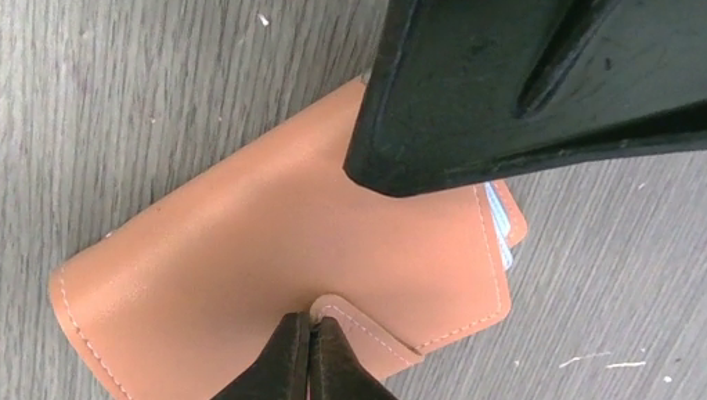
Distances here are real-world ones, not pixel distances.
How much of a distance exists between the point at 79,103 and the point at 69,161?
14mm

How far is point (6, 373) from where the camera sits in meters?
0.152

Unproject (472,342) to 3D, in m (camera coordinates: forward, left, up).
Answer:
(0.194, -0.039, -0.047)

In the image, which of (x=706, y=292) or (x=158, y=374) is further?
(x=706, y=292)

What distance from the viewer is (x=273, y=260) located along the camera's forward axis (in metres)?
0.139

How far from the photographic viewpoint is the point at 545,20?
8.0 centimetres

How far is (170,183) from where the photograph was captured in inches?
5.75

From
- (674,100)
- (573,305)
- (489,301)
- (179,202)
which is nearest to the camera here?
(674,100)

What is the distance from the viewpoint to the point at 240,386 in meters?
0.093

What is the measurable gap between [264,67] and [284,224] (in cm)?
3.8

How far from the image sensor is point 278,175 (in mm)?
133

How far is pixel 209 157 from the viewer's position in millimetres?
147

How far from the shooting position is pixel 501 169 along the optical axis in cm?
9.9

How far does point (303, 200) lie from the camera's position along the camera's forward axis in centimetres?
13.6

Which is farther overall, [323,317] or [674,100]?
[323,317]

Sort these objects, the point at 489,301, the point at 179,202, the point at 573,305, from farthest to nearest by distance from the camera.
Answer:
1. the point at 573,305
2. the point at 489,301
3. the point at 179,202

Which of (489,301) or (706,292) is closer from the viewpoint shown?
(489,301)

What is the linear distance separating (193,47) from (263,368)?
0.075 metres

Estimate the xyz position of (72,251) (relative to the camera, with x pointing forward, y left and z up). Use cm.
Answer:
(14.5, 7.1, -1.3)

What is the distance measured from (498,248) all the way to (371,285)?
1.29 inches

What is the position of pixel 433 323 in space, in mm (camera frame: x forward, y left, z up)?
(155, -21, -32)

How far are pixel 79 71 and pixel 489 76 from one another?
9.1 centimetres
